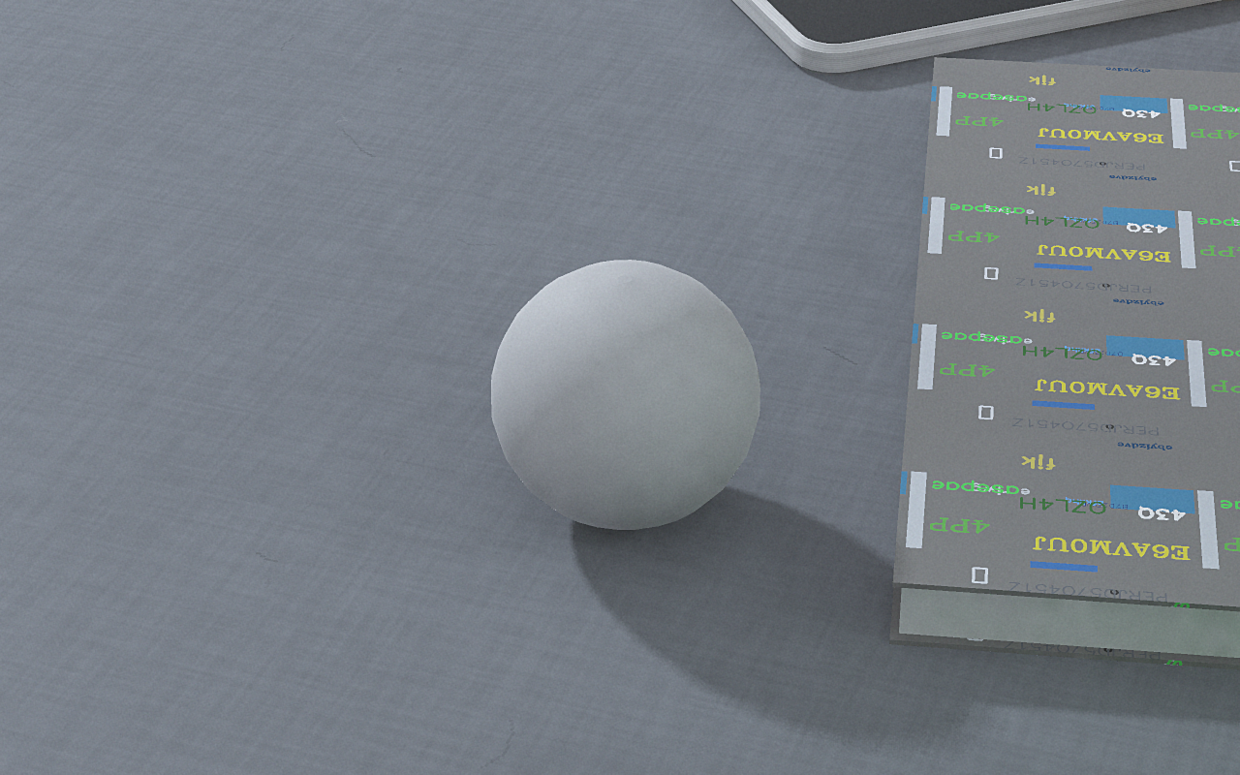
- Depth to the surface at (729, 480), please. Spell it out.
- fifty-two centimetres
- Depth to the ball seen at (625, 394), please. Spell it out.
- fifty centimetres
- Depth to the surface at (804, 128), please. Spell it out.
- sixty-six centimetres
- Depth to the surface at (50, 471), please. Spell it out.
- fifty-five centimetres
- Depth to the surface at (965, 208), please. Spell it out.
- sixty centimetres
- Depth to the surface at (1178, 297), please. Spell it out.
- fifty-seven centimetres
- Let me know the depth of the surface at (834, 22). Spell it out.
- sixty-nine centimetres
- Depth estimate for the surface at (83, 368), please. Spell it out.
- fifty-eight centimetres
